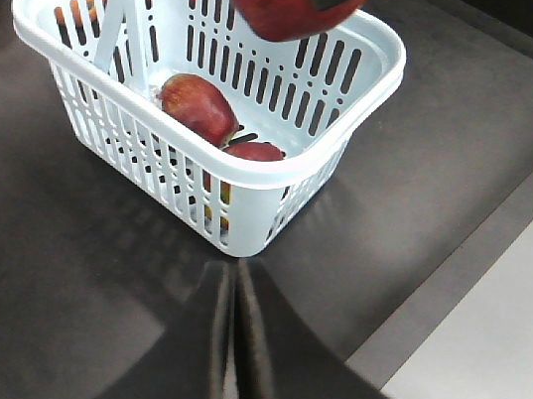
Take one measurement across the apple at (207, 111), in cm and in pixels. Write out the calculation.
Physical span ≈ 7.5 cm
Opposite edges: (166, 82), (235, 130)
Apparent span = √((235 − 166)² + (130 − 82)²) = 84 px
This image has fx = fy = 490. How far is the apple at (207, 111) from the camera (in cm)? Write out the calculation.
Distance from the camera = focal length × physical span / apparent span = 490 × 7.5 / 84 = 43.8 cm
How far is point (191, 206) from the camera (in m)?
0.396
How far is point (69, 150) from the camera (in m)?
0.471
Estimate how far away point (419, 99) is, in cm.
55.1
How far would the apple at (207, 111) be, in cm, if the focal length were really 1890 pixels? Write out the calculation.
Distance from the camera = focal length × physical span / apparent span = 1890 × 7.5 / 84 = 168.8 cm
